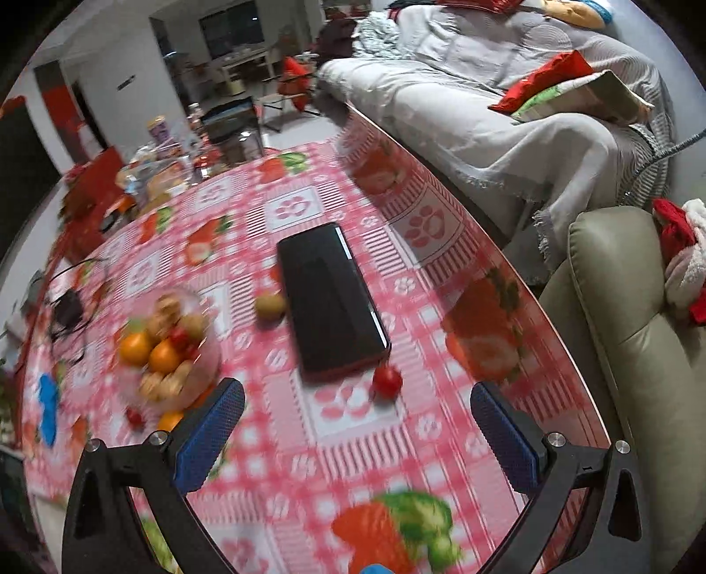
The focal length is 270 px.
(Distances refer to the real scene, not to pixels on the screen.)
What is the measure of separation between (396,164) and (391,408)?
0.864ft

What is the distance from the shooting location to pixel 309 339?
8.41 inches

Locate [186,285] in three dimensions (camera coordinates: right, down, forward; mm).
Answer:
(-201, -19, 277)

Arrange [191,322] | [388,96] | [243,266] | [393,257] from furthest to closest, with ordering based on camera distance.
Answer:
[388,96], [243,266], [393,257], [191,322]

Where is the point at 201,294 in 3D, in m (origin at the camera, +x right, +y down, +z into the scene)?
(-0.170, -0.008, 0.267)

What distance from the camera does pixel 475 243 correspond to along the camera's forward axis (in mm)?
204

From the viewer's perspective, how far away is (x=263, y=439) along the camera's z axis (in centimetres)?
18.2

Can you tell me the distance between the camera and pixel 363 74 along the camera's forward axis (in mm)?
1150

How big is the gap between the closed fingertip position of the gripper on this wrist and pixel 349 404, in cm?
7.4

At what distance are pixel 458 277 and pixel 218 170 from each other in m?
0.71

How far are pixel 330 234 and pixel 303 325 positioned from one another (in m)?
0.10

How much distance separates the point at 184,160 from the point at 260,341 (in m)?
0.72

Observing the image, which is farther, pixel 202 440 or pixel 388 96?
pixel 388 96

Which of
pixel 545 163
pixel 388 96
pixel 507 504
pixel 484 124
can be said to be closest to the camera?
pixel 507 504

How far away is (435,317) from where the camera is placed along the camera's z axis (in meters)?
0.22

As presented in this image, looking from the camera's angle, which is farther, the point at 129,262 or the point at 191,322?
the point at 129,262

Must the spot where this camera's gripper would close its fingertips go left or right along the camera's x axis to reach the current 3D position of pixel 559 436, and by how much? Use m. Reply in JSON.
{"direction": "right", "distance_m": 0.064}

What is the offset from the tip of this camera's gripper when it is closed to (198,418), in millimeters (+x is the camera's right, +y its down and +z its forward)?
(-54, 3, -55)

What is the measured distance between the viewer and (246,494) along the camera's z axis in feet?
0.52

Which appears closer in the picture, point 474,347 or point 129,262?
point 474,347

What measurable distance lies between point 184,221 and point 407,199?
0.33 meters

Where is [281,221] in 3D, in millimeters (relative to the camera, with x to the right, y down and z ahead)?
(-90, -97, 312)

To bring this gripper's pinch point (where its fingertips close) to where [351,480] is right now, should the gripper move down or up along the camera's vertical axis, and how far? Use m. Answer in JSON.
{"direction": "down", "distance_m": 0.088}

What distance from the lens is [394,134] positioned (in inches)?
41.30

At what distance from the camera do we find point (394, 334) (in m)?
0.22

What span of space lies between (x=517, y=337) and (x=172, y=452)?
208 millimetres

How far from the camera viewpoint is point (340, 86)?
4.535ft
